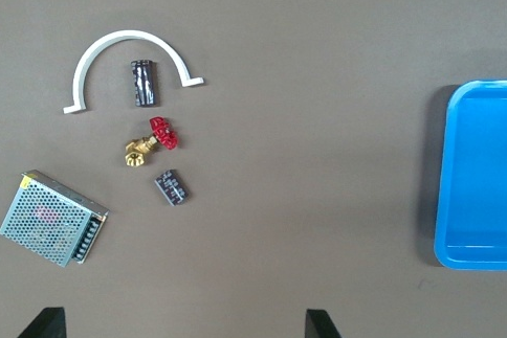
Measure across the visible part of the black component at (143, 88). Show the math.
Actual span ≈ 6.2 cm
Opposite edges: (142, 59), (145, 105)
Apparent span = √((145 - 142)² + (105 - 59)²) = 46 px
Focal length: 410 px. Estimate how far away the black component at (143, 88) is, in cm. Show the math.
Depth = focal length × actual span / apparent span = 410 × 6.2 / 46 = 55.3 cm
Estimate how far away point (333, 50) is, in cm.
56.0
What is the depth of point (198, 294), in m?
0.63
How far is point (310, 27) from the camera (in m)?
0.56
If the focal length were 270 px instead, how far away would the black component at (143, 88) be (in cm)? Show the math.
Depth = focal length × actual span / apparent span = 270 × 6.2 / 46 = 36.4 cm
